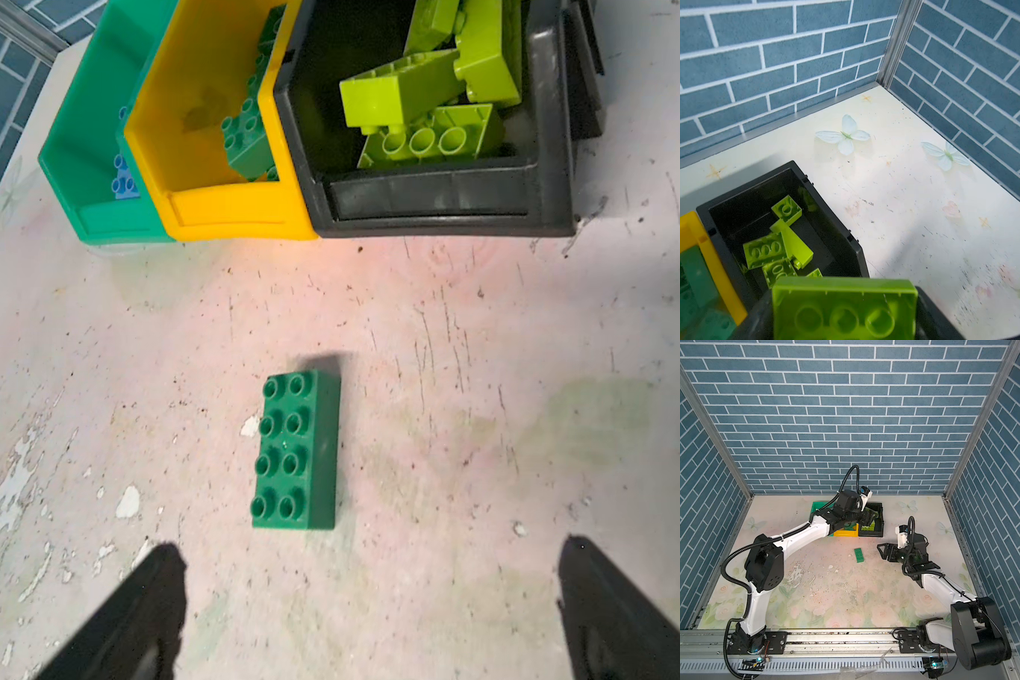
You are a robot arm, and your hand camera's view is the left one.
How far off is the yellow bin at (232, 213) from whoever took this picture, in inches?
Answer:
11.1 in
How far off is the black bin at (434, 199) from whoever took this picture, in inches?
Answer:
8.2 in
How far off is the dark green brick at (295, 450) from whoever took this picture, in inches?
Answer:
8.8 in
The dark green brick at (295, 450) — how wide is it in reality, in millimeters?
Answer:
36 mm
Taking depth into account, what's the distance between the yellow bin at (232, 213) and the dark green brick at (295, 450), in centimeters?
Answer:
12.8 cm
